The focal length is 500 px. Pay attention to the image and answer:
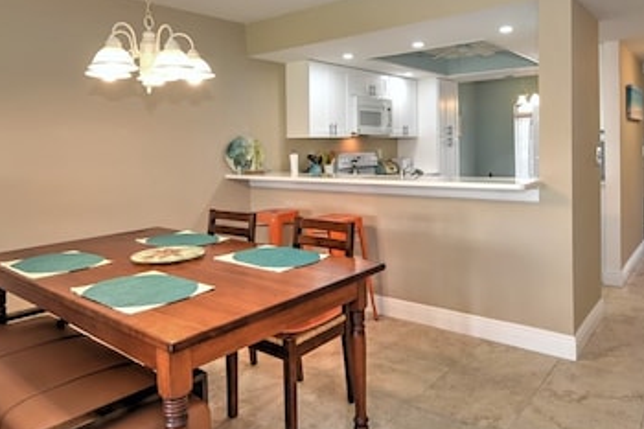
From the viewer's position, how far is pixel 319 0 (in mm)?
3693

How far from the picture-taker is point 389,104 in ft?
18.2

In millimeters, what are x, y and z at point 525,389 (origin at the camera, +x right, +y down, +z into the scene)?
(1046, 876, 2671)

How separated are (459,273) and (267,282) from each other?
1.80m

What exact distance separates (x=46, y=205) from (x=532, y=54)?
4.30 meters

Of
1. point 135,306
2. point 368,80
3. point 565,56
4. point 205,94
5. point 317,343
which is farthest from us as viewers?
point 368,80

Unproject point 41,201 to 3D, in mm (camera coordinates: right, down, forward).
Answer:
(-1819, -102, 3299)

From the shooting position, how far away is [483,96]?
7.07 metres

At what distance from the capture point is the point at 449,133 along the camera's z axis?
6158 millimetres

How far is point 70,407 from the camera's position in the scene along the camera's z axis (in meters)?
1.70

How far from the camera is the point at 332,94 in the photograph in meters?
4.82

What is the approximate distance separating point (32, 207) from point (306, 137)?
2416 mm

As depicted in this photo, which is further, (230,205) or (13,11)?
(230,205)

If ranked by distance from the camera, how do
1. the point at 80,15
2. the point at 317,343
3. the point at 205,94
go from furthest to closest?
1. the point at 205,94
2. the point at 80,15
3. the point at 317,343

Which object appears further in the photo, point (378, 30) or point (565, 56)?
point (378, 30)

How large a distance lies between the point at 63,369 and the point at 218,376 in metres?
1.17

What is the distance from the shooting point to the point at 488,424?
238 centimetres

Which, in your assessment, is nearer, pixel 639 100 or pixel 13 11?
pixel 13 11

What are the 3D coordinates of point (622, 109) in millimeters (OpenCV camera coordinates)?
(2654, -935, 4247)

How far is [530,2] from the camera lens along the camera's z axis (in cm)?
282

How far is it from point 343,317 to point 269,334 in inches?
27.8

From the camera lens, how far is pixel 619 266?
4369mm

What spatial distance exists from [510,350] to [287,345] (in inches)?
63.9
